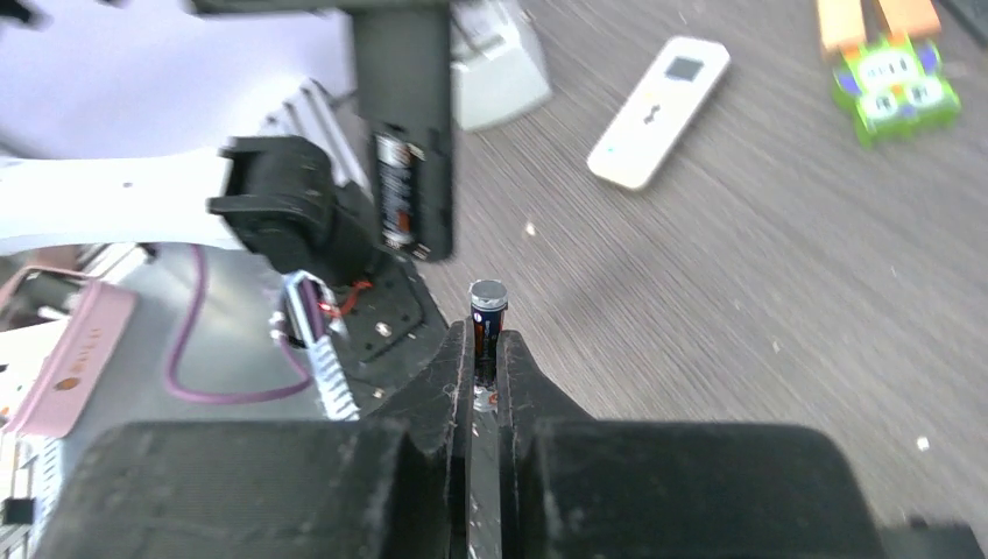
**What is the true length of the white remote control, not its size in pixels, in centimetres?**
Somewhere around 13.5 cm.

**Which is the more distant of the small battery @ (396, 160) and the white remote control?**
The white remote control, I'd say.

